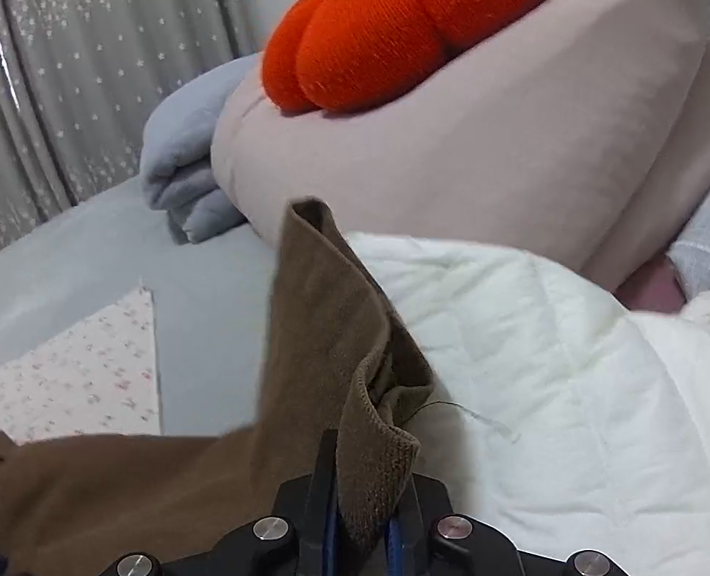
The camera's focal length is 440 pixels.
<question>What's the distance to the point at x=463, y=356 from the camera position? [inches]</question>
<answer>About 6.5 inches</answer>
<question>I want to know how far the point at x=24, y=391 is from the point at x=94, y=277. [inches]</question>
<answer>About 11.4 inches</answer>
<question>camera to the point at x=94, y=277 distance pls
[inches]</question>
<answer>About 27.3 inches</answer>
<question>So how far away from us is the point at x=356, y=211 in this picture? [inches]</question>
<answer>About 12.5 inches</answer>
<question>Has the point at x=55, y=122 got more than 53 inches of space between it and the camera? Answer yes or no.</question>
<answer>Yes</answer>
